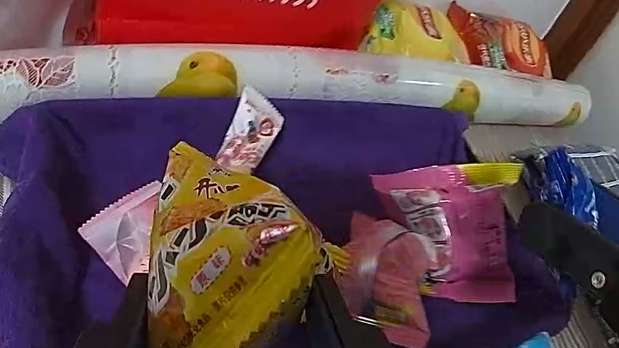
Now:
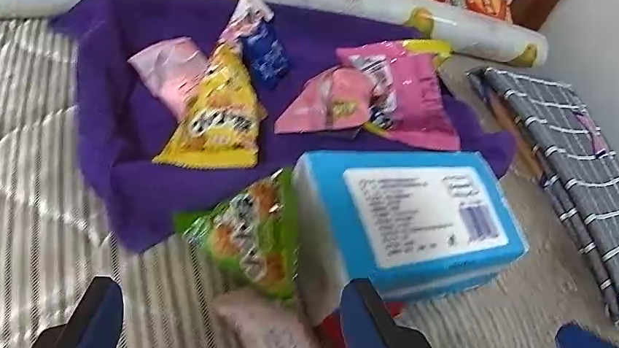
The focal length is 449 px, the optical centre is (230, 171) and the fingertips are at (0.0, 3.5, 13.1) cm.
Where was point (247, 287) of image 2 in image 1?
out of view
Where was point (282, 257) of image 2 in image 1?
out of view
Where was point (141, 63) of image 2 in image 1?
[95, 236]
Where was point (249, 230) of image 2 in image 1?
out of view
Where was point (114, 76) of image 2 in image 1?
[53, 259]
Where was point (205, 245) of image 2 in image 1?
out of view
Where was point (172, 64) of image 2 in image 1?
[142, 236]
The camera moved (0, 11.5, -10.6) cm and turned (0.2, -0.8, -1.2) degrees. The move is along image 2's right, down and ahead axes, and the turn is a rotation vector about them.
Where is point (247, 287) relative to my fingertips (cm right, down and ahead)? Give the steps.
Same point in image 1: out of view, so can't triangulate
Depth by eye ≈ 24.8 cm
Right of the camera = (x - centre x) × depth / focal length = (247 - 230) × 24.8 / 449 = 0.9 cm
Down from the camera = (y - centre y) × depth / focal length = (287 - 171) × 24.8 / 449 = 6.4 cm
Offset = (right, down, depth) - fingertips = (0.9, 6.4, 24.8) - (0.0, 3.5, 13.1) = (0.9, 2.9, 11.7) cm
Between the fingers? no
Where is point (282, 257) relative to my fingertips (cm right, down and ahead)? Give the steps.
Same point in image 1: out of view, so can't triangulate
Depth by eye ≈ 22.5 cm
Right of the camera = (x - centre x) × depth / focal length = (282 - 230) × 22.5 / 449 = 2.6 cm
Down from the camera = (y - centre y) × depth / focal length = (257 - 171) × 22.5 / 449 = 4.3 cm
Offset = (right, down, depth) - fingertips = (2.6, 4.3, 22.5) - (0.0, 3.5, 13.1) = (2.6, 0.8, 9.4) cm
Between the fingers? no
